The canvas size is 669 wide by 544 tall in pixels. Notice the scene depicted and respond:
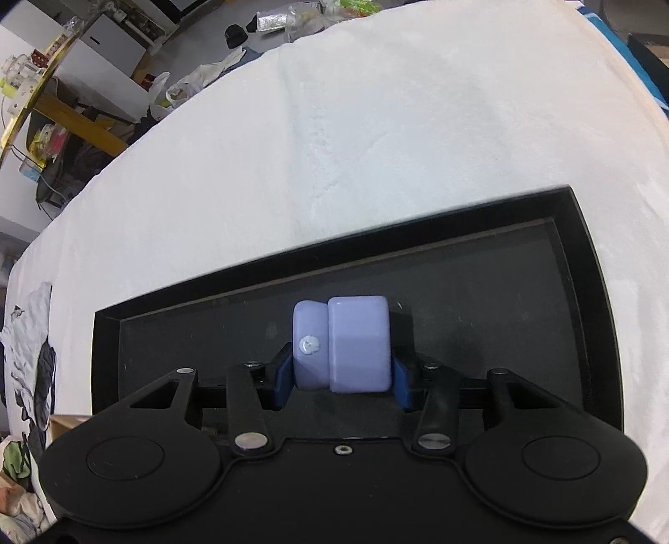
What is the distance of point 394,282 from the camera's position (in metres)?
0.179

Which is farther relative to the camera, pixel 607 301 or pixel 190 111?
pixel 190 111

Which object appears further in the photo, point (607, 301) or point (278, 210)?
point (278, 210)

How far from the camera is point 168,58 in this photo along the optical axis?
1.608 metres

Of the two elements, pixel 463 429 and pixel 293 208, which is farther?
pixel 293 208

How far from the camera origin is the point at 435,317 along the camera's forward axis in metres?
0.166

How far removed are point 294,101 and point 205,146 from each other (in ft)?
0.365

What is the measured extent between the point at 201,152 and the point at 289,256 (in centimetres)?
20.2

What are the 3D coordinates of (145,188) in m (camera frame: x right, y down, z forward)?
(-0.248, -0.110, 0.320)

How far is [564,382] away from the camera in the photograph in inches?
5.10

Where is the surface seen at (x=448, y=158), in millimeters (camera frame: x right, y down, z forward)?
(68, -77, 186)

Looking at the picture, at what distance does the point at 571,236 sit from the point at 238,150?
274mm

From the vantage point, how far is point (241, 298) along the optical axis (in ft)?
0.710

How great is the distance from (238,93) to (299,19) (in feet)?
3.236

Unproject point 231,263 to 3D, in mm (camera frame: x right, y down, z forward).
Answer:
(-88, -10, 233)

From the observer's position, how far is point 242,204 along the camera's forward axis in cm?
24.4

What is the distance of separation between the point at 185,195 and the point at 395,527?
321 millimetres

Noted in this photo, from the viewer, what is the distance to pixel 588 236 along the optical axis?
0.115m

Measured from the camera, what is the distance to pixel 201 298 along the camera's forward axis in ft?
0.747

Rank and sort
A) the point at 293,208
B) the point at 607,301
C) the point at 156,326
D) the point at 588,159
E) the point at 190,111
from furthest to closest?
the point at 190,111 → the point at 156,326 → the point at 293,208 → the point at 588,159 → the point at 607,301

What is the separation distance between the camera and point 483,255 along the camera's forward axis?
164mm

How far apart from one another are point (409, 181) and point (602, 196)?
0.425ft

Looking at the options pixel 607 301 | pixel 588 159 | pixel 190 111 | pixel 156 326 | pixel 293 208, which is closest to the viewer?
pixel 607 301
